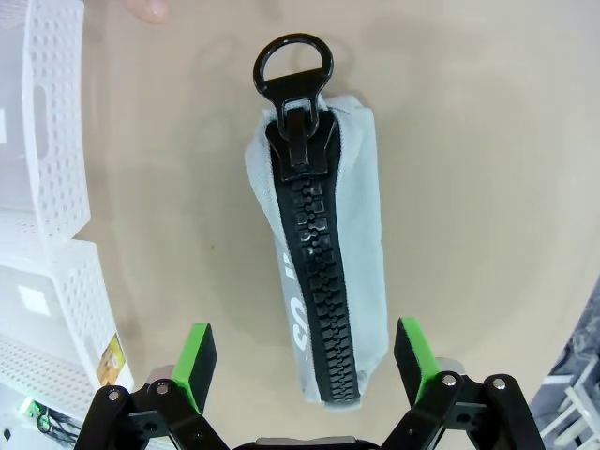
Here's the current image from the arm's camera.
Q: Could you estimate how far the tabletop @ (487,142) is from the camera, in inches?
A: 8.4 in.
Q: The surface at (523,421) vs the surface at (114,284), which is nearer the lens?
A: The surface at (523,421).
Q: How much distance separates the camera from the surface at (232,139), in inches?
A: 9.0 in.
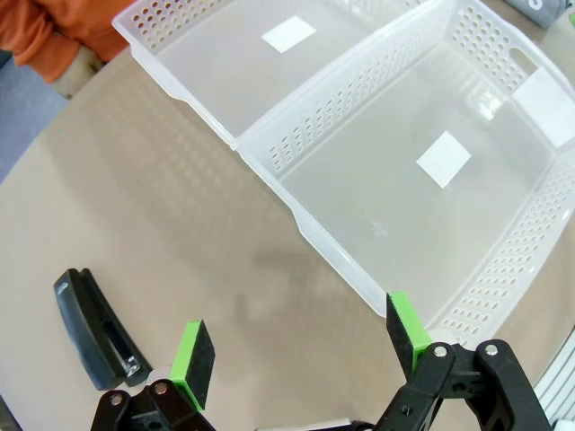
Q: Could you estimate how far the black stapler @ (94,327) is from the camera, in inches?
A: 9.0 in.
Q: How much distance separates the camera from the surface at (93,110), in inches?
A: 11.8 in.
